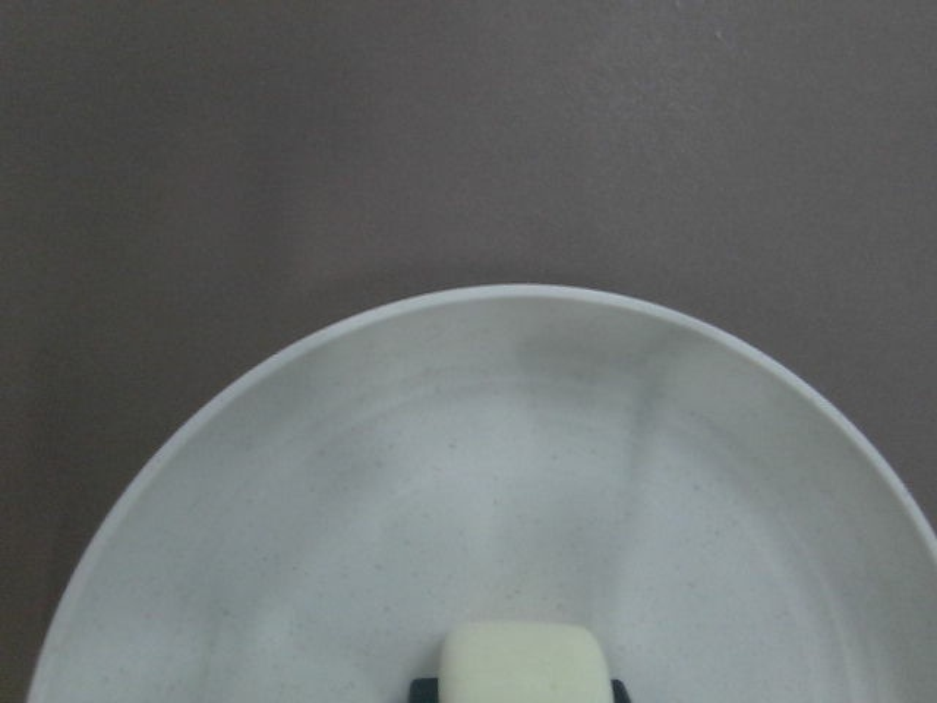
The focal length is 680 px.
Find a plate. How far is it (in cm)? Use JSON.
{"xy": [529, 453], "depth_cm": 16.9}
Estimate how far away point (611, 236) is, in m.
0.18
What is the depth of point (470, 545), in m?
0.17
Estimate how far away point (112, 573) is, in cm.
14.3
